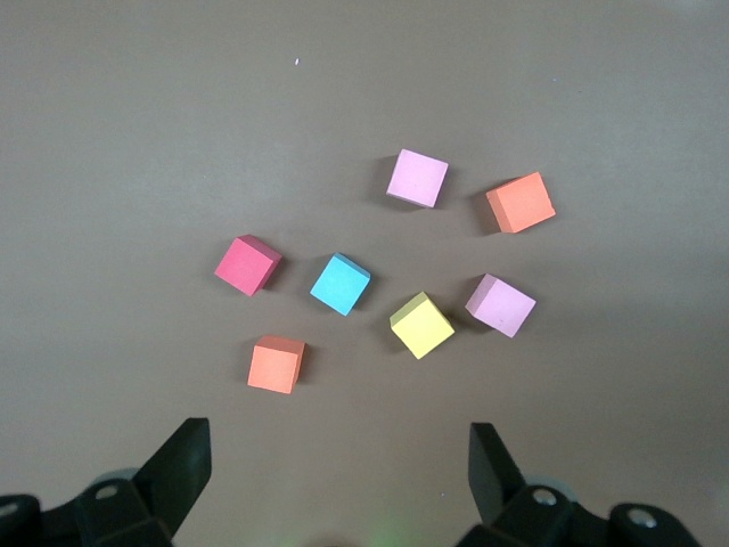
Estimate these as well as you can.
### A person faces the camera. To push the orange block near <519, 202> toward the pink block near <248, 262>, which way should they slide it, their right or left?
right

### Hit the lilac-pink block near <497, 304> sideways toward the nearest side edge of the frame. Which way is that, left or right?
right

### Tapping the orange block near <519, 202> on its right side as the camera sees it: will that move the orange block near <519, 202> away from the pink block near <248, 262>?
no

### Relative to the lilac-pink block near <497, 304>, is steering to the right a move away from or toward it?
toward

